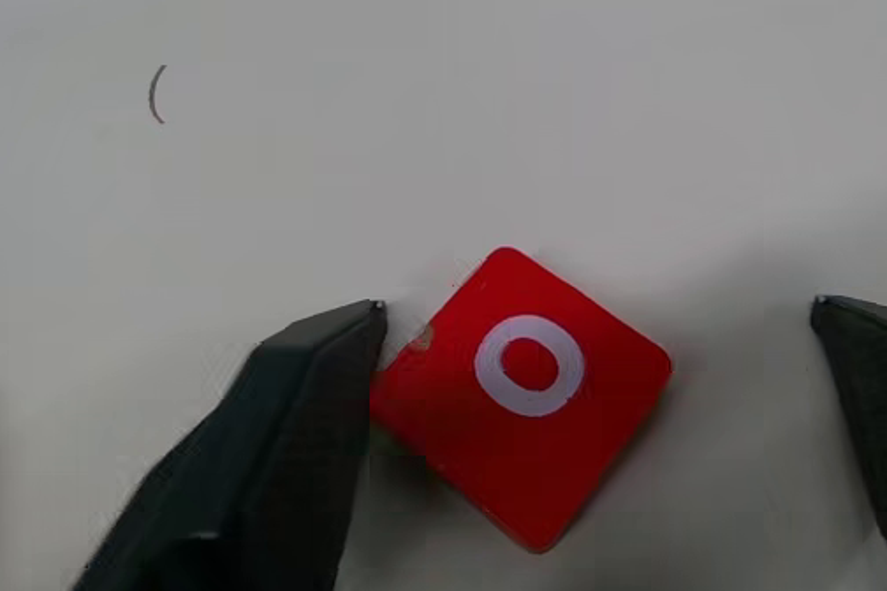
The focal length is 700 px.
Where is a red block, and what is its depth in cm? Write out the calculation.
Position in the image: (525, 389)
Edge pixels: (448, 481), (592, 301)
Apparent span = √((592 − 448)² + (481 − 301)²) = 231 px
True span ≈ 3.0 cm
Distance = focal length × true span ÷ apparent span = 700 × 3.0 ÷ 231 = 9.1 cm
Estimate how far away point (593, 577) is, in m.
0.091
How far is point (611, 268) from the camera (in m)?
0.109
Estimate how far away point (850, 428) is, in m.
0.089
